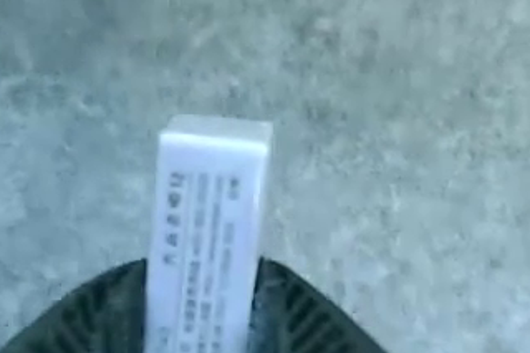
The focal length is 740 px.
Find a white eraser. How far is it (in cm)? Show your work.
Position in the image: (201, 274)
Edge pixels: (145, 310), (249, 321)
Apparent size = sqrt((249 - 145)**2 + (321 - 310)**2) = 105 px
Physical size ~ 1.6 cm
Depth = focal length * physical size / apparent size = 740 * 1.6 / 105 = 11.3 cm
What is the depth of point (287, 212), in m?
0.196
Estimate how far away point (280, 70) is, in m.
0.192
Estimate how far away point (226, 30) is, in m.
0.193
